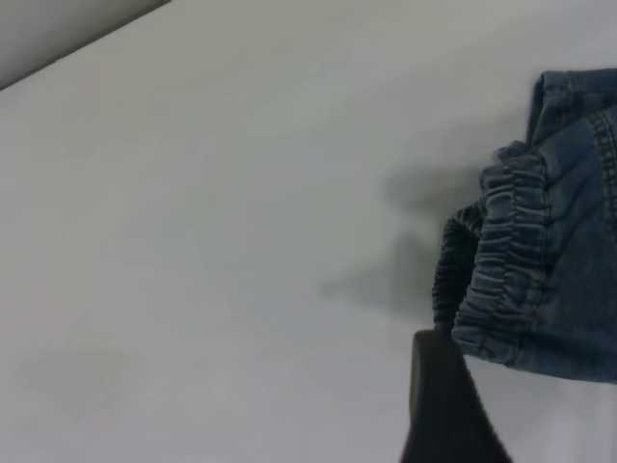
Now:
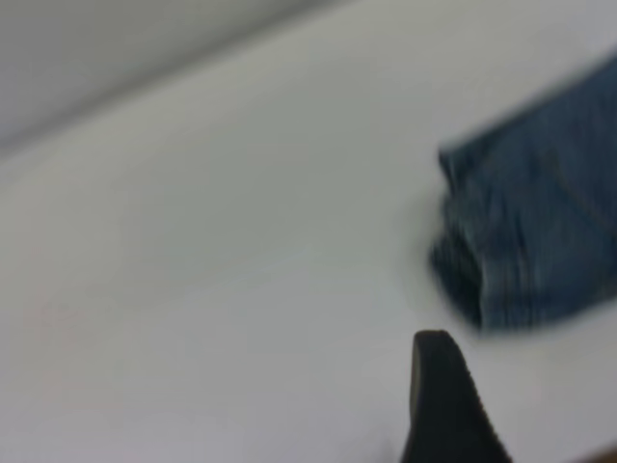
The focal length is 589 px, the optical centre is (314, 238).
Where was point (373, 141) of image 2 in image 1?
[375, 184]
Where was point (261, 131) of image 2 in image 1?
[209, 149]
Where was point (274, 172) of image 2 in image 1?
[228, 222]
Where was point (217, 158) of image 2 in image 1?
[148, 190]
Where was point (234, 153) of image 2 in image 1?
[172, 184]
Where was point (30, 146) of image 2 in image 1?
out of view
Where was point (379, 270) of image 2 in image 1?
[377, 404]
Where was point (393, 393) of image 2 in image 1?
out of view
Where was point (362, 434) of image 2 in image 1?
out of view
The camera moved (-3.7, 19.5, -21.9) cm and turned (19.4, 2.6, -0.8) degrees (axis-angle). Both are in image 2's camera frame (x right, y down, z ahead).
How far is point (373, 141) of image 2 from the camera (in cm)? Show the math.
In image 1: (375, 184)
Lens distortion: small
Without the rotation = (375, 184) rotated by (-19.4, -2.6, 0.8) degrees = (348, 387)
Parallax in y = 387 − 141 = 246 px
Pixels from centre = 387 − 238 = 149 px
Depth = (focal length × move down − pixels from centre × move ahead) / parallax = (589 × 19.5 − 149 × (-21.9)) / 246 = (11485.5 − (-3263.1)) / 246 = 14748.6 / 246 = 60.0 cm
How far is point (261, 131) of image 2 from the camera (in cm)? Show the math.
In image 1: (209, 149)
Lens distortion: small
Without the rotation = (209, 149) rotated by (-19.4, -2.6, 0.8) degrees = (180, 349)
Parallax in y = 349 − 131 = 218 px
Pixels from centre = 349 − 238 = 111 px
Depth = (focal length × move down − pixels from centre × move ahead) / parallax = (589 × 19.5 − 111 × (-21.9)) / 218 = (11485.5 − (-2430.9)) / 218 = 13916.4 / 218 = 63.8 cm
